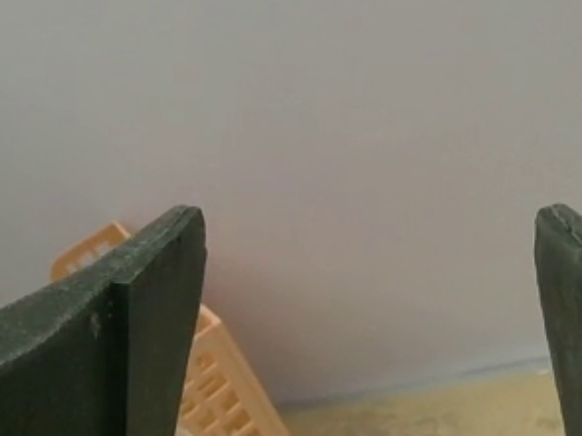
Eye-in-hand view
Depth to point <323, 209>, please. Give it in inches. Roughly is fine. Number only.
31
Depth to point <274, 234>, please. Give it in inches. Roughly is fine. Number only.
33
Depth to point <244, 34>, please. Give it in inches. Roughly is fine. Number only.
28
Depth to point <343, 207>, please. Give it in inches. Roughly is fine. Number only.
31
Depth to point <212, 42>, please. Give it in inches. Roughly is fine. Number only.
28
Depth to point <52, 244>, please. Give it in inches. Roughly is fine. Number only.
36
